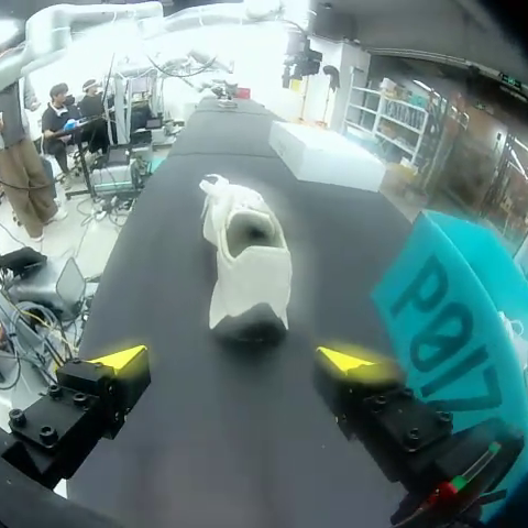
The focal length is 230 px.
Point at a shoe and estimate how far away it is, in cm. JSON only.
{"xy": [253, 259], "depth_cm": 18.9}
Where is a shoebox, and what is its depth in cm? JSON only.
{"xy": [319, 154], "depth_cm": 53.1}
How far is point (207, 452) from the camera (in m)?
0.164
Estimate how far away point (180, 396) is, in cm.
20.4
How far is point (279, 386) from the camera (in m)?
0.217
